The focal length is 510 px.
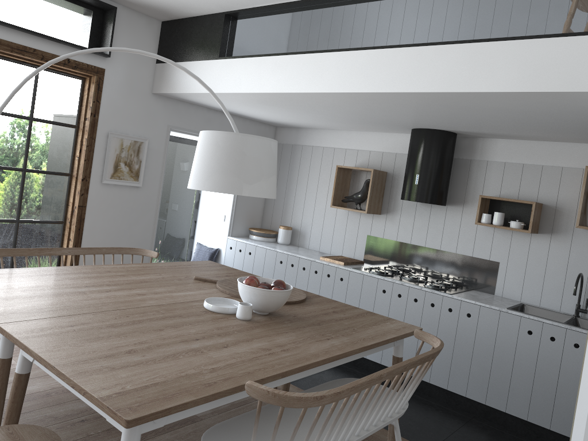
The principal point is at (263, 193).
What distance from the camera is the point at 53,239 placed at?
14.8ft

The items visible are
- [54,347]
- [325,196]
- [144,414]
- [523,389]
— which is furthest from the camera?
[325,196]

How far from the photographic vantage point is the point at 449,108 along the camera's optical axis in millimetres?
3500

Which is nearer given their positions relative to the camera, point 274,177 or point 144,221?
point 274,177

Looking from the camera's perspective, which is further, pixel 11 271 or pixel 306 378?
pixel 306 378

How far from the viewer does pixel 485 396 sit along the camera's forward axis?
399 centimetres

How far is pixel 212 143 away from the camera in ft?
7.85

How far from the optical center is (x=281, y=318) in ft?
9.03

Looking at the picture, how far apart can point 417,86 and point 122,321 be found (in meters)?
2.18

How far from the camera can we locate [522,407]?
12.5ft

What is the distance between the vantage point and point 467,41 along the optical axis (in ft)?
9.68

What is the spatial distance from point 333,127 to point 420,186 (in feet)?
4.34

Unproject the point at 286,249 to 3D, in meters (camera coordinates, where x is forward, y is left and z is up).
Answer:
(5.57, -0.24, -0.62)

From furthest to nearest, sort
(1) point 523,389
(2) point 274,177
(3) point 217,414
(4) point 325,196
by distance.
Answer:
(4) point 325,196 → (1) point 523,389 → (3) point 217,414 → (2) point 274,177

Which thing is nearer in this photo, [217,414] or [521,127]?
[217,414]

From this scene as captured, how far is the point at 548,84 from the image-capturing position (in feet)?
8.72

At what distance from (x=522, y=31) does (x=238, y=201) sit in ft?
12.4

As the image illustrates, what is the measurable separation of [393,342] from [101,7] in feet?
12.0

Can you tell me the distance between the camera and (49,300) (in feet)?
8.17

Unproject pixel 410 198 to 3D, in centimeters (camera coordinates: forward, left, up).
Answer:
(469, -134, -5)

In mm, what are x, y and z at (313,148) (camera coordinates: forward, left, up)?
(5954, -568, 527)

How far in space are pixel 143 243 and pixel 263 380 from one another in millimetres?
3398

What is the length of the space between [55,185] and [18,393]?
106 inches
